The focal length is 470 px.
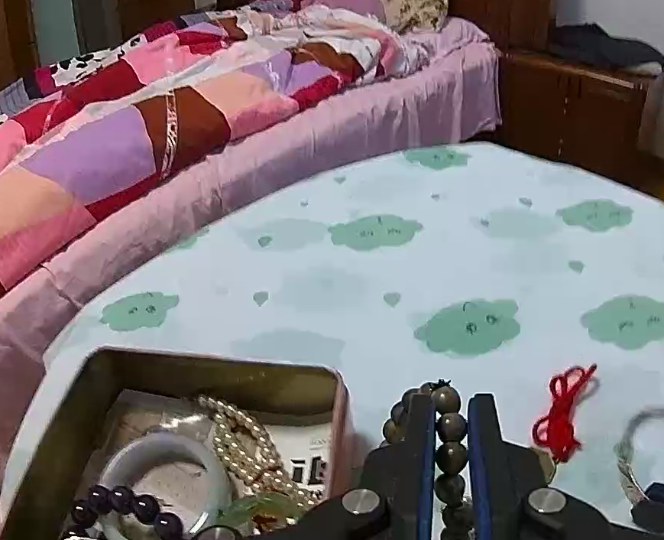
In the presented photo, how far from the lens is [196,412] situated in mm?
251

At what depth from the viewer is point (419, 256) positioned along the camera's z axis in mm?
338

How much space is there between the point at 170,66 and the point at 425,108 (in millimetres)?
720

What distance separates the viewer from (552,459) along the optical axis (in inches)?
7.86

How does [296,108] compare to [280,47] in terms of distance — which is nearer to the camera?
[296,108]

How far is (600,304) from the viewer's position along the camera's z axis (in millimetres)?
273

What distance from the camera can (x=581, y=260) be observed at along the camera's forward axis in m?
0.31

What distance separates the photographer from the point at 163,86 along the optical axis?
101.2 centimetres

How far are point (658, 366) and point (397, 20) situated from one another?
1591mm

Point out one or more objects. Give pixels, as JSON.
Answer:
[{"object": "pearl strand", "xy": [251, 441]}, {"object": "dark wooden bead bracelet", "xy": [451, 460]}, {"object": "purple bead bracelet", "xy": [133, 506]}, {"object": "pale jade bangle", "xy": [167, 468]}]

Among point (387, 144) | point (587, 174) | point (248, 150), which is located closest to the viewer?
point (587, 174)

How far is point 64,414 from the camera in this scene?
211 mm

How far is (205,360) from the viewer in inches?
9.03

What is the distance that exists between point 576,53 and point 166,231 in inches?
54.73

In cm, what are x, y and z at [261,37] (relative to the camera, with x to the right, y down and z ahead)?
(-25.3, -71.4, 133.5)

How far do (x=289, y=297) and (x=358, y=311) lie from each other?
0.05 meters

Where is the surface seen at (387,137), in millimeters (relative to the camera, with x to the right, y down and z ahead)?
(132, -341, 1177)

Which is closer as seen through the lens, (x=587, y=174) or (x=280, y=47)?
(x=587, y=174)
